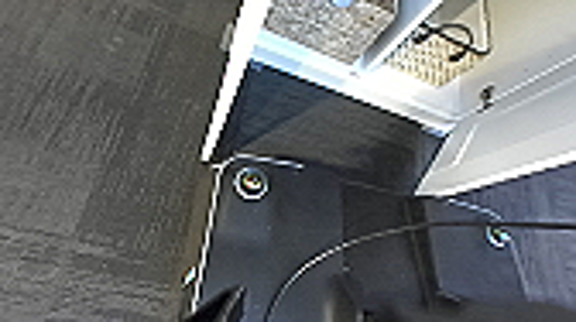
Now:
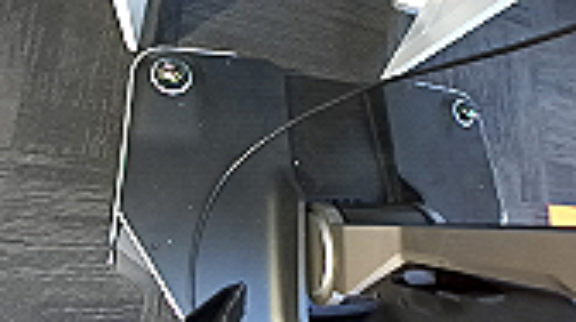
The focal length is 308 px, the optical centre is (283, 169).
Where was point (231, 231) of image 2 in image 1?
out of view
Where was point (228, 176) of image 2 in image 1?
[293, 282]
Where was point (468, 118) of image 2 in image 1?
[500, 239]
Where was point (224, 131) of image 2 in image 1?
[290, 238]
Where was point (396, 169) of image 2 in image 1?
[436, 283]
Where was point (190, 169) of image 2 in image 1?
[260, 272]
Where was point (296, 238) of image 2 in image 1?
out of view
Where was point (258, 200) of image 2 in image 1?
[316, 307]
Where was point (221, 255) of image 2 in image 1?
out of view
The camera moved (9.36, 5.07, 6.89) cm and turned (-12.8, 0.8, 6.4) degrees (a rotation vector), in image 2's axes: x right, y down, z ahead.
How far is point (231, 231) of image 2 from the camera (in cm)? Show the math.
In image 1: out of view, so can't triangulate
Estimated depth ≈ 39.9 cm
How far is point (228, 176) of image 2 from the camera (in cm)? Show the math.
In image 1: (293, 282)
Lens distortion: small
Corrected for the turn = (293, 282) rotated by (12.8, -0.8, -6.4) degrees = (296, 207)
Shift in x = 296 - 228 = 68 px
Pixels from centre = 296 - 283 = 13 px
Depth = (focal length × move right - pixels from centre × move ahead) / shift = (308 × 9.36 - 13 × 6.89) / 68 = (2882.88 - 89.57) / 68 = 2793.31 / 68 = 41.1 cm
